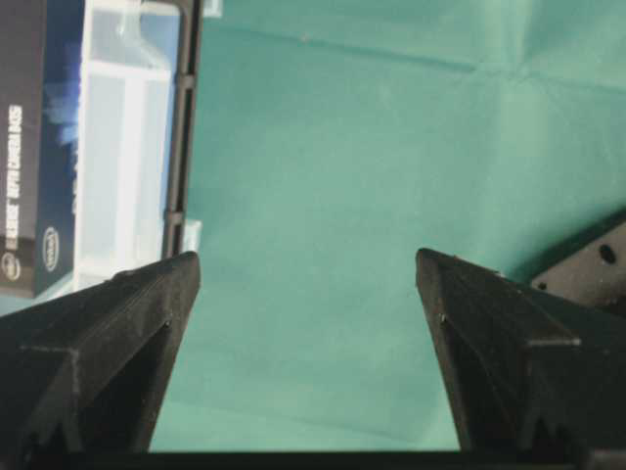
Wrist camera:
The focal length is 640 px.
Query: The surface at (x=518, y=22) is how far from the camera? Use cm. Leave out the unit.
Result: 34.4
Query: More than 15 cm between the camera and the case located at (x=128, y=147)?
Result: Yes
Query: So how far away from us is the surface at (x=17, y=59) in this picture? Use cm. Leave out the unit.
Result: 25.4
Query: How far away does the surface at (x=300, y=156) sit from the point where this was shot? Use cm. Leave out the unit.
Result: 37.4
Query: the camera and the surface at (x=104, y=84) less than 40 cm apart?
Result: Yes
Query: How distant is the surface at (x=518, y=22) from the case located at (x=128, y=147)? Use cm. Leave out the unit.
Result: 23.3
